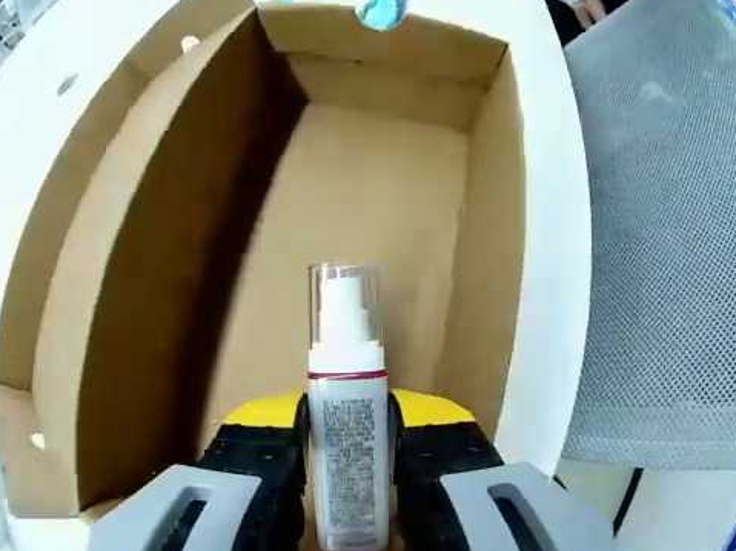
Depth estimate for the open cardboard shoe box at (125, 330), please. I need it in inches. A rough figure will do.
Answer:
4in.
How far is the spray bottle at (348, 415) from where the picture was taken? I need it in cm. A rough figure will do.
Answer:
11cm.
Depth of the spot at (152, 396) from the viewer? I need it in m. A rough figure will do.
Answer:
0.14m.
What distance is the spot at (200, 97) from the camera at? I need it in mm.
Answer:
127mm.
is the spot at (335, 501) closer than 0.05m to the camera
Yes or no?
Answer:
No.
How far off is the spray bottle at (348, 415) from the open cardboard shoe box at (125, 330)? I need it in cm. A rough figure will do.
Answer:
10cm.
